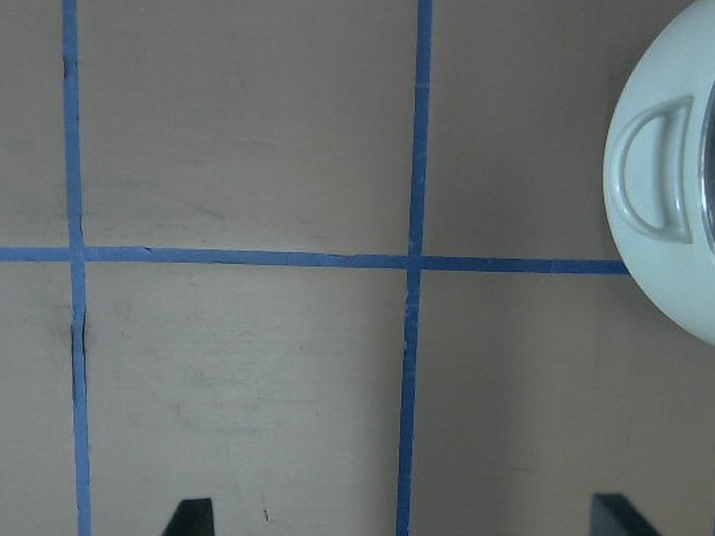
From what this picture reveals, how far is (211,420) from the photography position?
0.448 metres

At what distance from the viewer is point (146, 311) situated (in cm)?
43.9

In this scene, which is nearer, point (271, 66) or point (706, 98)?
point (706, 98)

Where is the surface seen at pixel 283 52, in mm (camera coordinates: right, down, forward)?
(-50, -145, 420)

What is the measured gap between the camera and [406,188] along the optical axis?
431 millimetres

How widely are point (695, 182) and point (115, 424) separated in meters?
0.403

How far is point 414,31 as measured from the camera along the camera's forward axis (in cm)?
41.9

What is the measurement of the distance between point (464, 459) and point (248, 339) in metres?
0.181

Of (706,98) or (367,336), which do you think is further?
(367,336)

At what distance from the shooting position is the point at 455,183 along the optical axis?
0.430 metres

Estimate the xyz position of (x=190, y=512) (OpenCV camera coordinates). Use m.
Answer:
(-0.037, 0.054, 0.135)

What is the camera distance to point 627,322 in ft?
1.448

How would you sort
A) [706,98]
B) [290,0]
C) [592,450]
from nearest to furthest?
[706,98] → [290,0] → [592,450]

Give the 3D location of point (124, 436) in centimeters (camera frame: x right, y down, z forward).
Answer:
(-17.1, 12.4, 44.9)

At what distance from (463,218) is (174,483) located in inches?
11.32

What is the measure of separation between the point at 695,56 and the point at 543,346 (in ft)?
0.690

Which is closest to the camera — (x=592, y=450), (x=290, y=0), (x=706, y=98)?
(x=706, y=98)

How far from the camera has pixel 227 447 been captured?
1.476 feet

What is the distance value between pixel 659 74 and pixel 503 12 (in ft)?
0.400

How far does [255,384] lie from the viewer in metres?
0.445

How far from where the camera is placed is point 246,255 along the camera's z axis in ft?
1.427

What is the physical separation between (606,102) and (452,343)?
19.6 cm
